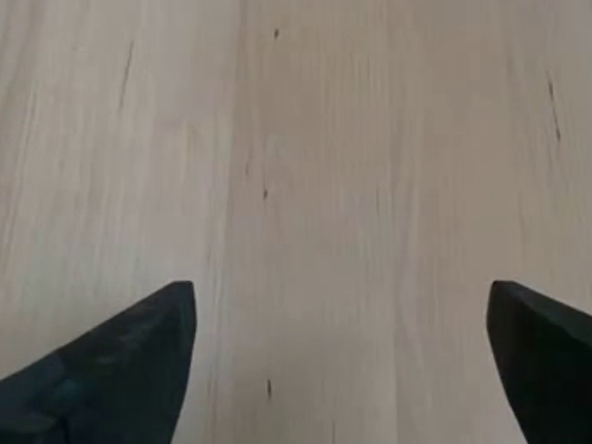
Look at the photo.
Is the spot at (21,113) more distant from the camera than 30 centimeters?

No

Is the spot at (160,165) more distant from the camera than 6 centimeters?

Yes

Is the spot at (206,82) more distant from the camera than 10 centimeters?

Yes

